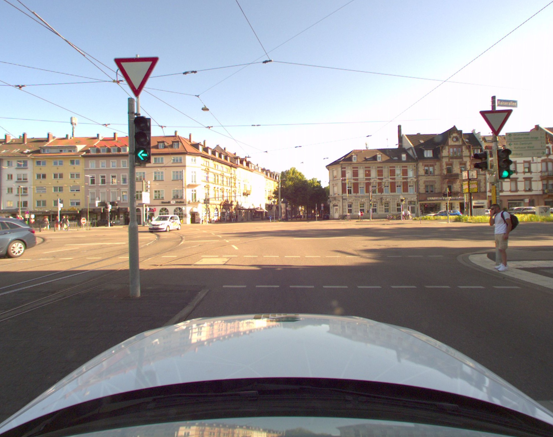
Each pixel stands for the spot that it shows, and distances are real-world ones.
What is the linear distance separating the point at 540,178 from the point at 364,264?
229 feet

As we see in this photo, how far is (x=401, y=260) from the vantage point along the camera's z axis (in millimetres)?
8495

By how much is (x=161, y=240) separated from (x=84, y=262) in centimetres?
733

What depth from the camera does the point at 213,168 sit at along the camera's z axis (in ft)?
207

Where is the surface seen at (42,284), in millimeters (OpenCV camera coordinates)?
(-5009, 1382, 5957)

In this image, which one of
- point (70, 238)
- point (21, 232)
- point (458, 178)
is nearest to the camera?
point (21, 232)

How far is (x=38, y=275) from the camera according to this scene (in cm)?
685

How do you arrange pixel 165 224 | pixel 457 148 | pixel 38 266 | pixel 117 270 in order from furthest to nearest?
pixel 457 148 > pixel 165 224 > pixel 38 266 > pixel 117 270

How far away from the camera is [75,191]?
5652 centimetres

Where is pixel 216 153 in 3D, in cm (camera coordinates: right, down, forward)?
(-1470, -1569, 6767)

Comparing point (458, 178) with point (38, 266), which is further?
point (458, 178)

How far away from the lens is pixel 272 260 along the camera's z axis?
8664 mm

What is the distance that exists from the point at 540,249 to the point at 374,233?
27.1ft

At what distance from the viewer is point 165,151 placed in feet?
183

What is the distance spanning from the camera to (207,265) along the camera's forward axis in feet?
25.0

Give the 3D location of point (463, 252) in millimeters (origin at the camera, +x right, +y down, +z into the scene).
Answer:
(6691, 1196, 10080)

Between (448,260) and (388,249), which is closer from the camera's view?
(448,260)

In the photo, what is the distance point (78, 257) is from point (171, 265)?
14.6 ft

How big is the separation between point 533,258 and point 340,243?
6664mm

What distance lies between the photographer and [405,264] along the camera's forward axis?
792 centimetres

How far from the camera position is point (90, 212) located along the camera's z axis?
56.8 meters

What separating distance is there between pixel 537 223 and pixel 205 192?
52170 mm

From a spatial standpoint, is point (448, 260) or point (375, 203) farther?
point (375, 203)
